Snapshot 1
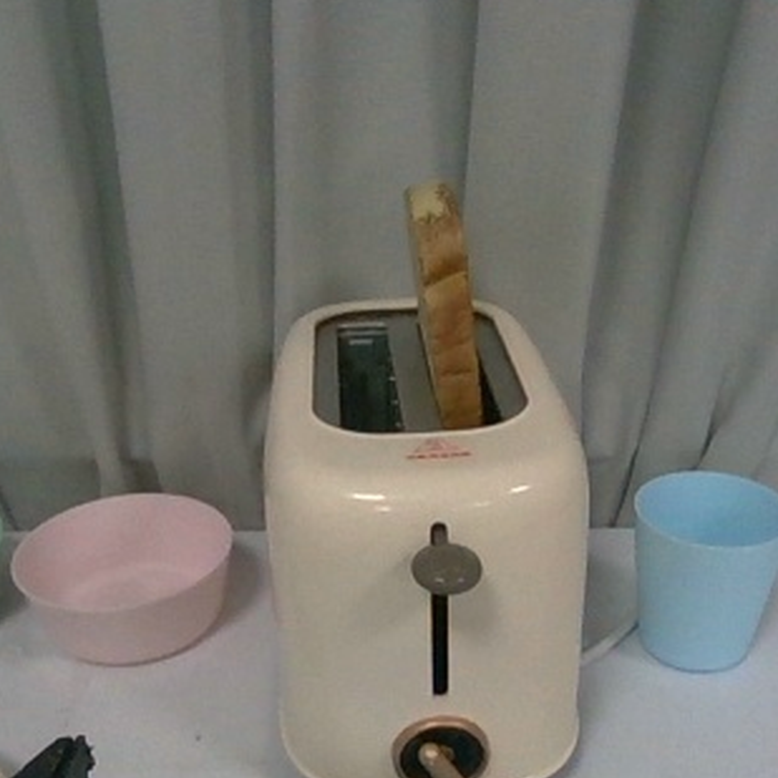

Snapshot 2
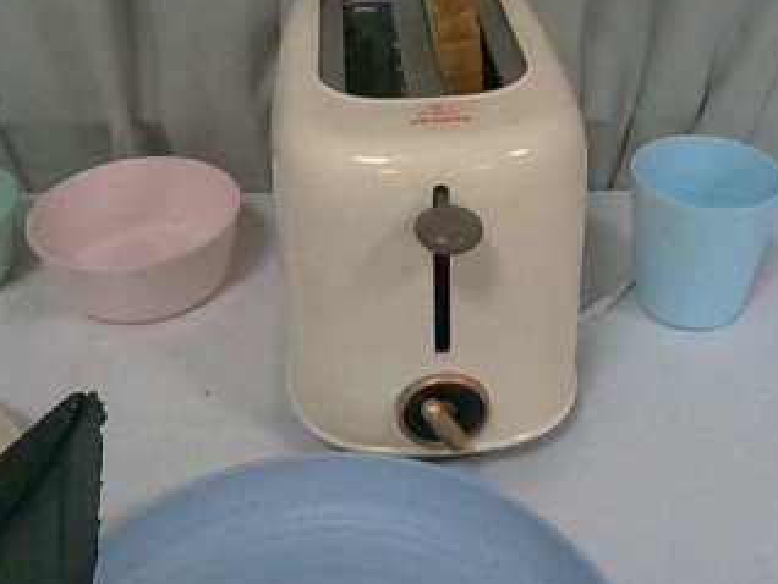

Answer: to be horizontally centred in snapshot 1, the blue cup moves left.
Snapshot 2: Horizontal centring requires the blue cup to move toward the left.
